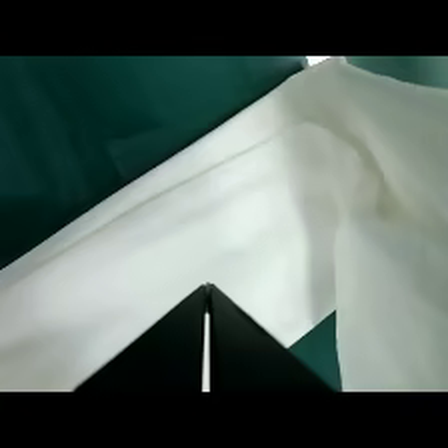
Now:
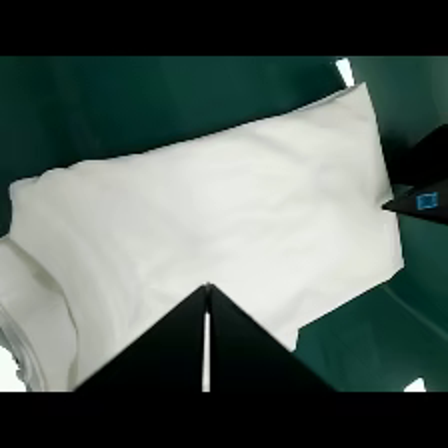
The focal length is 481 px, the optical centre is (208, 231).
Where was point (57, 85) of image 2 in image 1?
out of view
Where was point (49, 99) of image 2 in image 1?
out of view
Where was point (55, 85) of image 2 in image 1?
out of view
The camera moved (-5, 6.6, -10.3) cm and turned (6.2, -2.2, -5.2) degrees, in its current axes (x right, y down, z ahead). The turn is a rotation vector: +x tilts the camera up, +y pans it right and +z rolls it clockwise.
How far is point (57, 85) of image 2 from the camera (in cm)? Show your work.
In image 1: out of view, so can't triangulate
Depth: about 38.7 cm
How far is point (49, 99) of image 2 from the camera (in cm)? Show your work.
In image 1: out of view, so can't triangulate
Depth: about 38.5 cm
